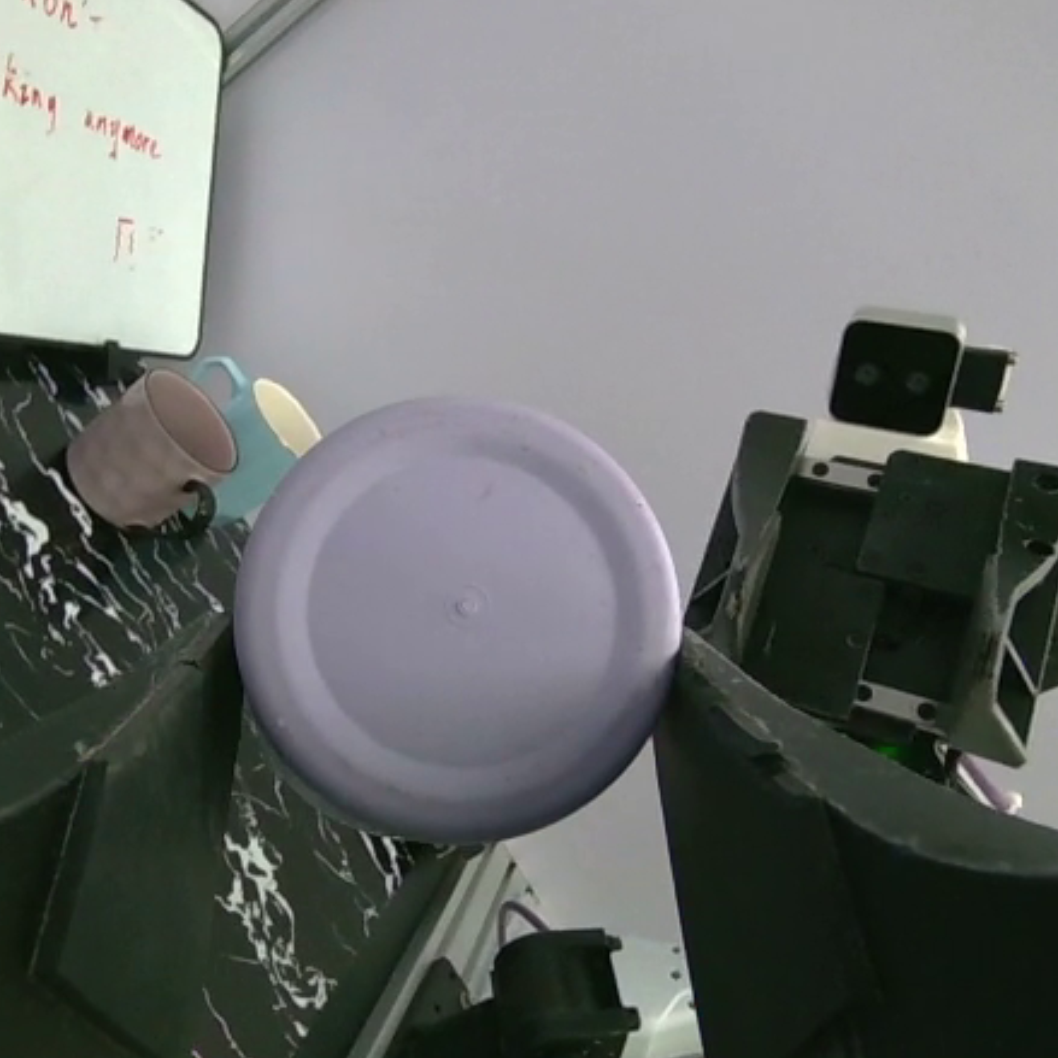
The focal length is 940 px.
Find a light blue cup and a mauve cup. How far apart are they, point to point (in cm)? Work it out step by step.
Light blue cup: at (273, 425), depth ≈ 74.4 cm
Mauve cup: at (138, 466), depth ≈ 62.6 cm
Offset in the image plane ≈ 7.7 cm
Depth offset = 74.4 − 62.6 = 11.8 cm
Distance = √(offset in the image plane² + depth offset²) = √(7.7² + 11.8²) = 14.1 cm
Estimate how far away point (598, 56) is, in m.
0.797
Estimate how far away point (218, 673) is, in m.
0.124
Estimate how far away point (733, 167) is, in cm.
78.4
